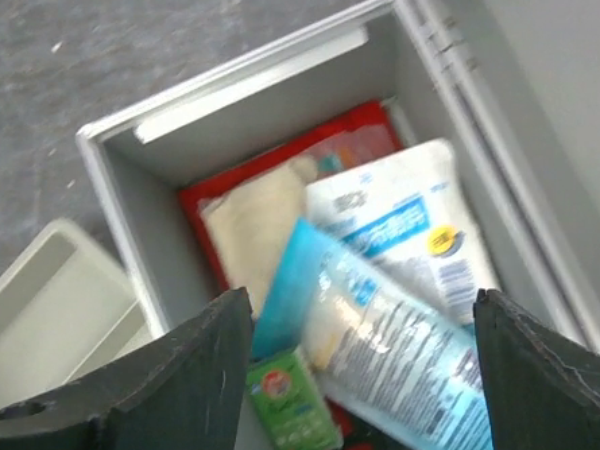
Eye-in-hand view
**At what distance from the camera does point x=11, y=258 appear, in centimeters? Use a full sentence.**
The range from the camera to point x=11, y=258 is 39.5 centimeters.

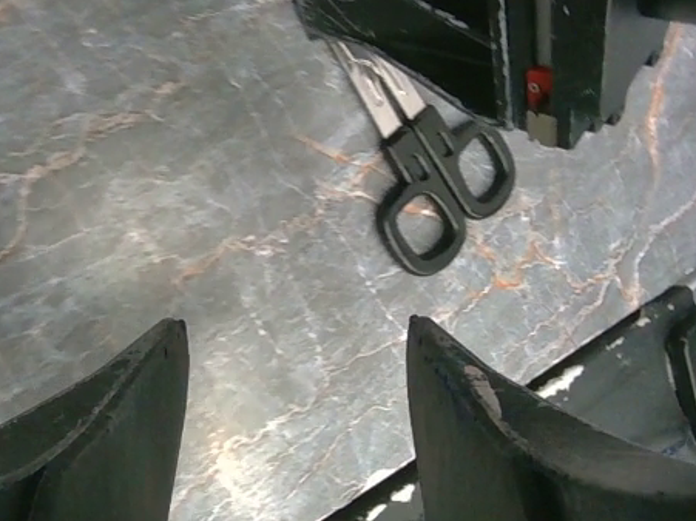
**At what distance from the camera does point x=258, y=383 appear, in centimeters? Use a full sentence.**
The range from the camera to point x=258, y=383 is 20.1 centimeters.

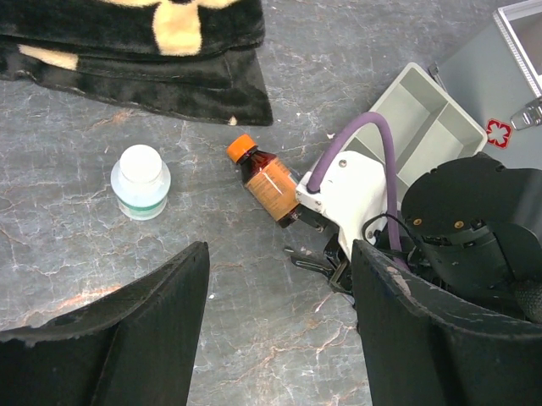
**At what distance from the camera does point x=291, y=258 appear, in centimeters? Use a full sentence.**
The range from the camera to point x=291, y=258 is 37.9 centimeters.

